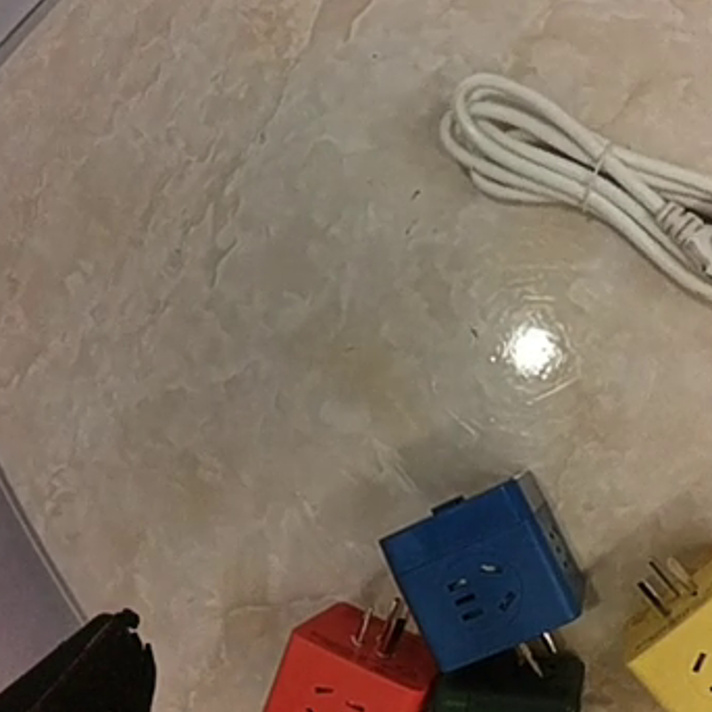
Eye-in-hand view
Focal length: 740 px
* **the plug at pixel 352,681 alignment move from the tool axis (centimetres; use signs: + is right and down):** [-3.6, +16.4]
